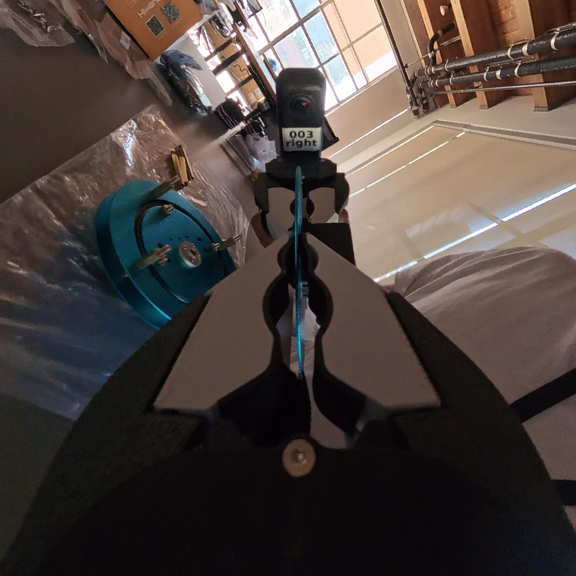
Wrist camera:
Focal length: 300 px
Question: Need depth of the point at (142, 133) from the camera. Round it.
Answer: around 0.3 metres

Question: As seen in the photo, which lies farther from the camera: the point at (452, 165) or the thin blue plate at (298, 292)?
Answer: the point at (452, 165)

Question: How distant is the point at (363, 209) from the point at (452, 165)? Round it.
Answer: around 1.2 metres

Question: Can you tell how far the point at (363, 209) is from the camera? Round it.
Answer: around 4.0 metres

Question: Find the distance between the point at (382, 202) and the camera. Round it.
Answer: around 3.8 metres

Question: Next, the distance between the point at (382, 202) and the point at (121, 392). Round it.
Answer: around 4.1 metres

